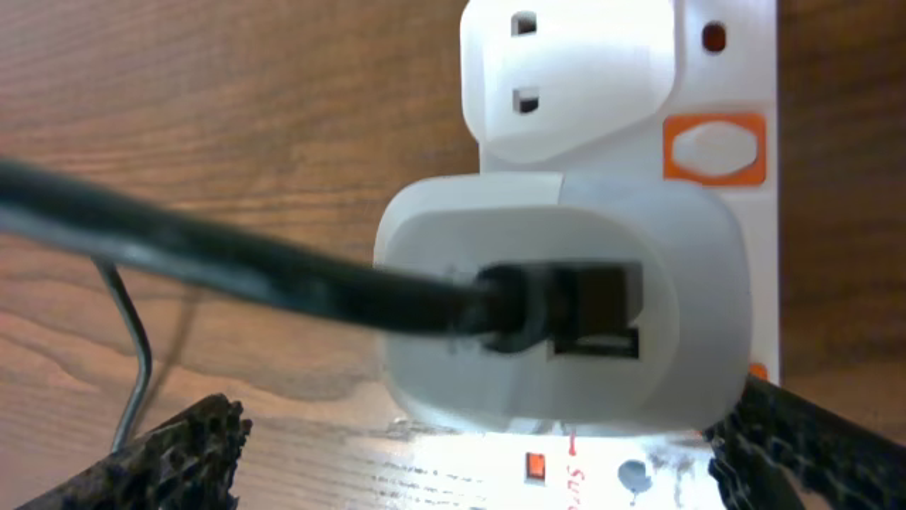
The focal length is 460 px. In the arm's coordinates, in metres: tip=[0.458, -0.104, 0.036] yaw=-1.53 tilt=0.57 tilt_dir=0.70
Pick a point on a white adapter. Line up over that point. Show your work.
White adapter: pixel (566, 390)
Going straight down, the gripper lands at: (447, 421)
Error right in the image ≈ 0.026 m
Error up in the image ≈ 0.012 m
Image right, in the arm's axes = (cos(yaw), sin(yaw)) = (cos(-1.53), sin(-1.53)) = (0.041, -0.999)
Image up, in the arm's axes = (-sin(yaw), cos(yaw)) = (0.999, 0.041)
Move = error right × image right + error up × image up = 0.026 × (0.041, -0.999) + 0.012 × (0.999, 0.041) = (0.013, -0.025) m
Target = tip + move = (0.458, -0.104) + (0.013, -0.025) = (0.471, -0.129) m
Length of the move = √(0.013² + (-0.025)²) = 0.028 m
Lined up already (within 0.02 m)? 0.028 ≥ 0.02, so no
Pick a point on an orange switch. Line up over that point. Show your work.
Orange switch: pixel (715, 148)
Going straight down, the gripper lands at: (447, 421)
Error right in the image ≈ 0.052 m
Error up in the image ≈ 0.058 m
Image right, in the arm's axes = (cos(yaw), sin(yaw)) = (cos(-1.53), sin(-1.53)) = (0.041, -0.999)
Image up, in the arm's axes = (-sin(yaw), cos(yaw)) = (0.999, 0.041)
Move = error right × image right + error up × image up = 0.052 × (0.041, -0.999) + 0.058 × (0.999, 0.041) = (0.060, -0.050) m
Target = tip + move = (0.458, -0.104) + (0.060, -0.050) = (0.518, -0.154) m
Length of the move = √(0.060² + (-0.050)²) = 0.078 m
Lined up already (within 0.02 m)? 0.078 ≥ 0.02, so no
